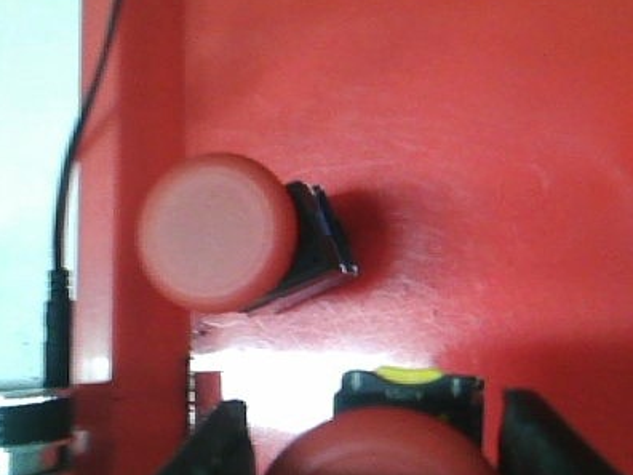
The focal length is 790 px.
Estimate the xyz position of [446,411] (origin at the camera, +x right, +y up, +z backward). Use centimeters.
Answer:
(1.8, -2.4, -10.8)

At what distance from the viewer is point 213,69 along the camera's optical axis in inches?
10.92

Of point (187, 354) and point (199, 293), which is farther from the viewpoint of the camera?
point (187, 354)

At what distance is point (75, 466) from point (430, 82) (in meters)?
0.159

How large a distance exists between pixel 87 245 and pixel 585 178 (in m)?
0.156

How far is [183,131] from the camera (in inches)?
10.80

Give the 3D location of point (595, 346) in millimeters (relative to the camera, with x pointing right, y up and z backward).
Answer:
(85, -33, -236)

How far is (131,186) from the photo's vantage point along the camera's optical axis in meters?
0.253

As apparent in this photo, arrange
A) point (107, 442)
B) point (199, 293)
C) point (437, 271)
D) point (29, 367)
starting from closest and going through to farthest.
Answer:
1. point (199, 293)
2. point (107, 442)
3. point (437, 271)
4. point (29, 367)

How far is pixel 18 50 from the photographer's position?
0.298 metres

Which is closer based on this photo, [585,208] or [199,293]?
[199,293]

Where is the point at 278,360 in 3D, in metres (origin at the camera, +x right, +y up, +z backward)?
(-0.012, -0.040, -0.257)

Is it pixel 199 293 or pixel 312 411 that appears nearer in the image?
pixel 199 293

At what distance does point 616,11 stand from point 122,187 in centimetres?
16.6

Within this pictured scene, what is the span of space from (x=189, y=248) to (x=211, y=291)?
0.039 feet

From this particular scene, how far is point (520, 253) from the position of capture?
246 mm

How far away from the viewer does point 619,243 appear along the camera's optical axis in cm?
23.9

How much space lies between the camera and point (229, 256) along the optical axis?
18.8 cm

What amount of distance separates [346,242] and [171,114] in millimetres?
76

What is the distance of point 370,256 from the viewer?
0.256 metres

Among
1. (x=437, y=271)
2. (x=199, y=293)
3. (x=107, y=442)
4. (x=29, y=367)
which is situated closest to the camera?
(x=199, y=293)

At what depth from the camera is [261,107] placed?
272mm

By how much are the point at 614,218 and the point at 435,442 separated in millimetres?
166
